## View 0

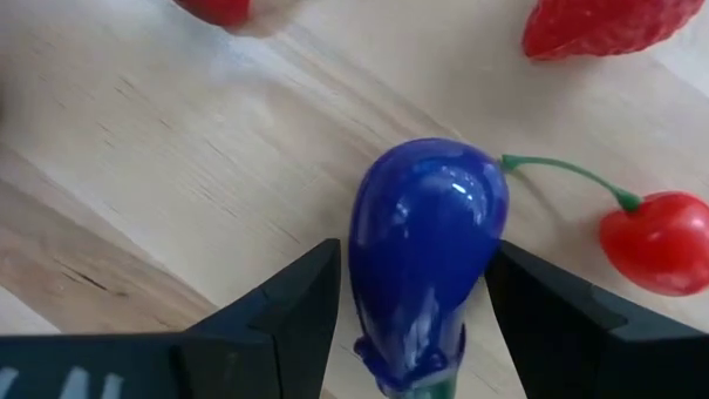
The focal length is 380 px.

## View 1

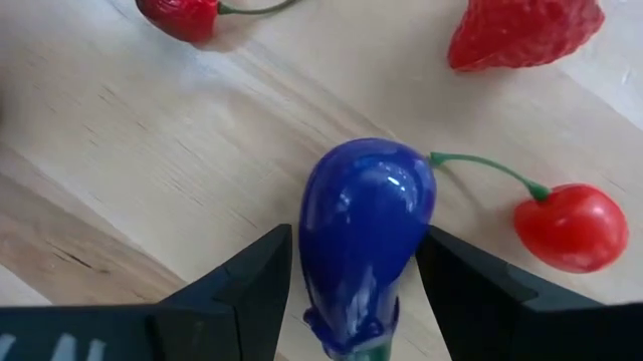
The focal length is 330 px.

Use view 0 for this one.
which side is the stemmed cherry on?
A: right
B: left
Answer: A: right
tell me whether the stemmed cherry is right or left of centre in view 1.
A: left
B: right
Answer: B: right
